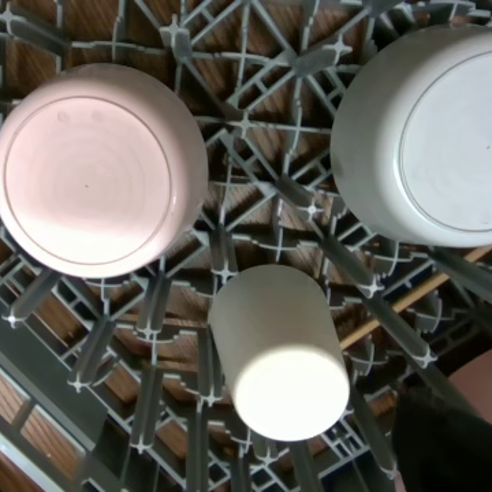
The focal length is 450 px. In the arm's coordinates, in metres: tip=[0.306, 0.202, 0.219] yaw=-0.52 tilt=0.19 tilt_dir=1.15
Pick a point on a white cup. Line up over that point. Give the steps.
White cup: pixel (271, 323)
Going straight down, the gripper lands at: (187, 239)
Error right in the picture: about 0.043 m
Error up in the picture: about -0.039 m
Picture right, in the arm's axes = (cos(yaw), sin(yaw)) = (cos(-0.52), sin(-0.52)) = (0.868, -0.497)
Picture up, in the arm's axes = (-sin(yaw), cos(yaw)) = (0.497, 0.868)
Move = error right * picture right + error up * picture up = 0.043 * (0.868, -0.497) + (-0.039) * (0.497, 0.868) = (0.018, -0.055) m
Goal = tip + move = (0.306, 0.202) + (0.018, -0.055) = (0.324, 0.147) m
Distance to move = sqrt(0.018^2 + (-0.055)^2) = 0.058 m
Already lined up (within 0.02 m)? 0.058 >= 0.02, so no
